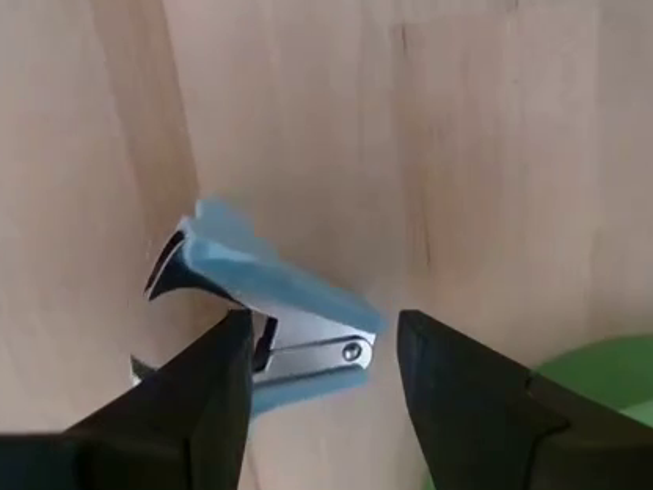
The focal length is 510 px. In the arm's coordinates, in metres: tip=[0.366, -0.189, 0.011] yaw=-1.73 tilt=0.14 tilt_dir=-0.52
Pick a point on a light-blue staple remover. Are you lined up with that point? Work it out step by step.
Light-blue staple remover: pixel (322, 327)
Going straight down, the gripper lands at: (325, 323)
Offset right in the picture ≈ 0.000 m
Offset up in the picture ≈ -0.001 m
Picture right, in the arm's axes = (cos(yaw), sin(yaw)) = (cos(-1.73), sin(-1.73)) = (-0.159, -0.987)
Picture up, in the arm's axes = (-sin(yaw), cos(yaw)) = (0.987, -0.159)
Move = offset right · picture right + offset up · picture up = 0.000 · (-0.159, -0.987) + (-0.001) · (0.987, -0.159) = (-0.001, 0.000) m
Goal = tip + move = (0.366, -0.189) + (-0.001, 0.000) = (0.365, -0.189) m
Length of the move = √((-0.001)² + 0.000²) = 0.001 m
Lined up (within 0.02 m)? 0.001 < 0.02, so yes
